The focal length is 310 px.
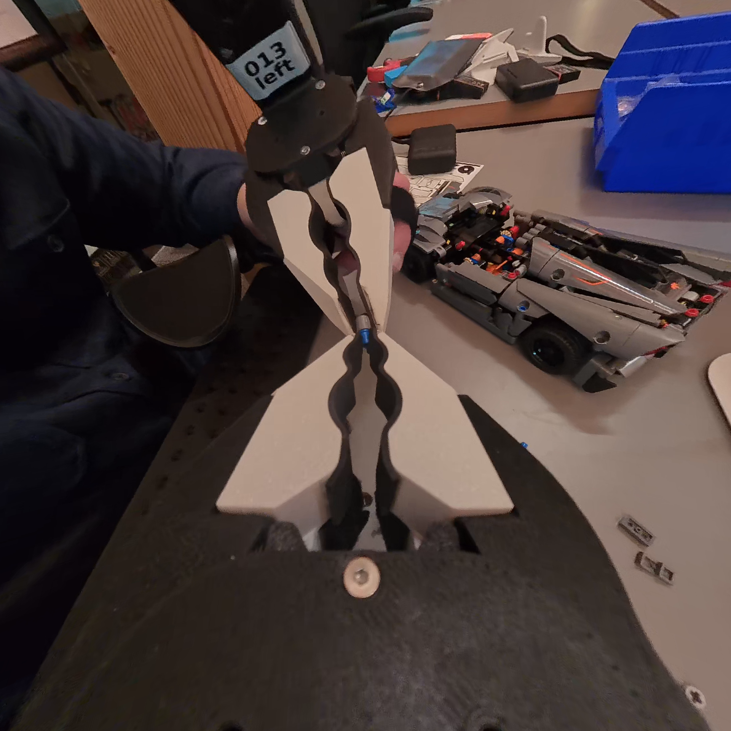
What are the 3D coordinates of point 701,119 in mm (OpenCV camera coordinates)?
(320, -234, 292)

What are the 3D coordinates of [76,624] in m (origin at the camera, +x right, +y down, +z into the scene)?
(-0.182, 0.163, 0.193)

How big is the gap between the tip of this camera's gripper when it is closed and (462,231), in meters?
0.218

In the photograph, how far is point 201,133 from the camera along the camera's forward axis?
524mm

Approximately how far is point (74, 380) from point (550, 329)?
371 millimetres

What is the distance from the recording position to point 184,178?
0.335 m

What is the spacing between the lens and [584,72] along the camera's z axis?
50.2 centimetres

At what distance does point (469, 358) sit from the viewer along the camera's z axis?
278 millimetres

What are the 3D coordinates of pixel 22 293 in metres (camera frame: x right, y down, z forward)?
(-0.238, -0.050, 0.213)

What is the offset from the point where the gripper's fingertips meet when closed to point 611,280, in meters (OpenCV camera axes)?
(0.169, -0.044, 0.059)

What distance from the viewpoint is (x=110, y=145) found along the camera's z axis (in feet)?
0.975

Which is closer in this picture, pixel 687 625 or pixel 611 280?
pixel 687 625

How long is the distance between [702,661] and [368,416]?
0.739 feet

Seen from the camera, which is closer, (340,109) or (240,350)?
(340,109)

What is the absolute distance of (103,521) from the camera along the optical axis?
22.9 centimetres

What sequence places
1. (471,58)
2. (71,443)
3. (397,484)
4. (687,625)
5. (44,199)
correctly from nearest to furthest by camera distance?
(397,484)
(687,625)
(71,443)
(44,199)
(471,58)

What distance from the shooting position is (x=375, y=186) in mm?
162

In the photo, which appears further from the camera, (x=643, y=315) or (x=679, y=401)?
(x=679, y=401)

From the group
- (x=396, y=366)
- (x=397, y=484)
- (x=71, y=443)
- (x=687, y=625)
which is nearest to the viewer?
(x=397, y=484)

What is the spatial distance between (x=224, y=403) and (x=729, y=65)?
714 mm

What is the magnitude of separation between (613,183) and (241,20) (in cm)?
41.8

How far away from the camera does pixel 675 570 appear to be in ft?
0.577

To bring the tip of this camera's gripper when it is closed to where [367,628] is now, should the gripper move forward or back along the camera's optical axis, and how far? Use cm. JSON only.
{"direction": "back", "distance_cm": 10.8}

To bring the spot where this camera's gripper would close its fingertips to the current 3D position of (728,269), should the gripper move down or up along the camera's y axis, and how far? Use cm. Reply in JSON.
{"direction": "up", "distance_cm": 4.7}

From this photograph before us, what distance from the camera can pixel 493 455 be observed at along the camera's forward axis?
75mm

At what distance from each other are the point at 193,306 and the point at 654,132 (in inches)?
18.86

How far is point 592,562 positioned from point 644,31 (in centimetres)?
64.3
